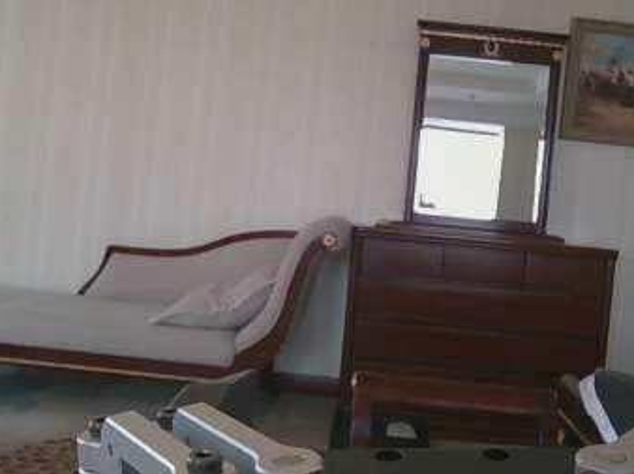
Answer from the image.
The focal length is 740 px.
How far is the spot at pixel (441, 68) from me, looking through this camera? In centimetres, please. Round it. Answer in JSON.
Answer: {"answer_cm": 353}
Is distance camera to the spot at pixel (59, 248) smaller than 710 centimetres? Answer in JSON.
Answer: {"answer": true}
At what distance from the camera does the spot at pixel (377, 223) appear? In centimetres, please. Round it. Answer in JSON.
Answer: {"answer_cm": 342}
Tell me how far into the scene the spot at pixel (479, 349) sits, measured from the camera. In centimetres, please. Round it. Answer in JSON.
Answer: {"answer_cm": 315}
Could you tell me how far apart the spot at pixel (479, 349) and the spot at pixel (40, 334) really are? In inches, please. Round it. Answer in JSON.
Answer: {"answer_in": 70}
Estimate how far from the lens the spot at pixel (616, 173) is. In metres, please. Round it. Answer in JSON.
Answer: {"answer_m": 3.54}
